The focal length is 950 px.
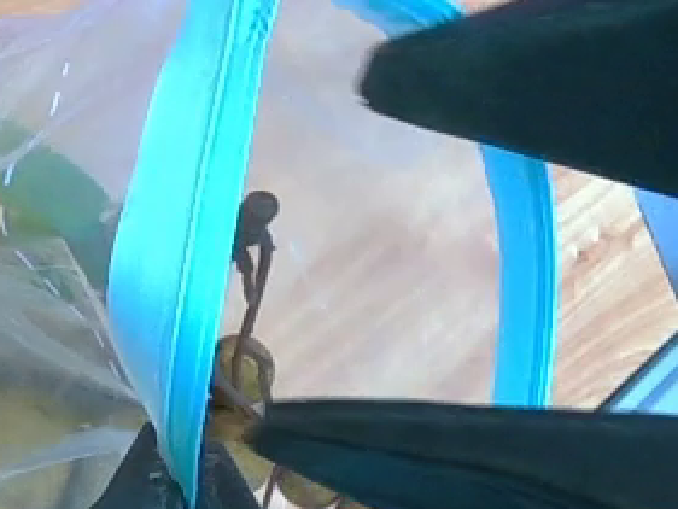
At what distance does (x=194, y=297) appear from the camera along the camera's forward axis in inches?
4.09

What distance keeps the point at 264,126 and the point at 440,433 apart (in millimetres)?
373

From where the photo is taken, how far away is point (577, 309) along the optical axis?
61.3 cm

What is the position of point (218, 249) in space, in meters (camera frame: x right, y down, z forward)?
(-0.014, 0.000, 0.105)

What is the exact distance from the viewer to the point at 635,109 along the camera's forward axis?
0.516 feet

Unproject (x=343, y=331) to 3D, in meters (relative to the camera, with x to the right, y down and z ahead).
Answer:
(0.001, 0.040, 0.483)

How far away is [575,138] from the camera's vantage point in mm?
166

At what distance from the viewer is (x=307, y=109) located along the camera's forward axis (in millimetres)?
496

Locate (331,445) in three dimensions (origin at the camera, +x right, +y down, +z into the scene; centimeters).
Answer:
(-0.1, 2.5, 12.1)

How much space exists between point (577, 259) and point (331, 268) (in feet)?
0.670

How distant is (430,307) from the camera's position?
1.734 ft

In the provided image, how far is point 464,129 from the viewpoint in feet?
0.554

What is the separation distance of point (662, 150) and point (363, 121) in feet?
1.191

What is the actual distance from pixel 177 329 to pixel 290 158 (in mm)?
383

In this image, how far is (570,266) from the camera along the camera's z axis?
0.616 meters

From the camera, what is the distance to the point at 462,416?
0.116 metres
